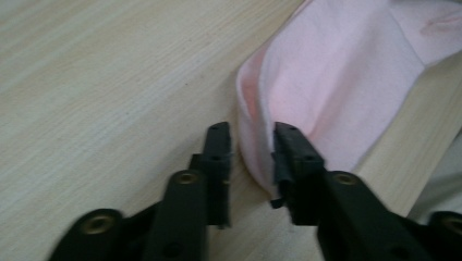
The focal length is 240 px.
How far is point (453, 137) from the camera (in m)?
0.15
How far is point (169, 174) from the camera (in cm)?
11.4
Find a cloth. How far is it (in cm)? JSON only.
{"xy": [304, 82], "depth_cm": 11.6}
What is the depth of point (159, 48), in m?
0.13
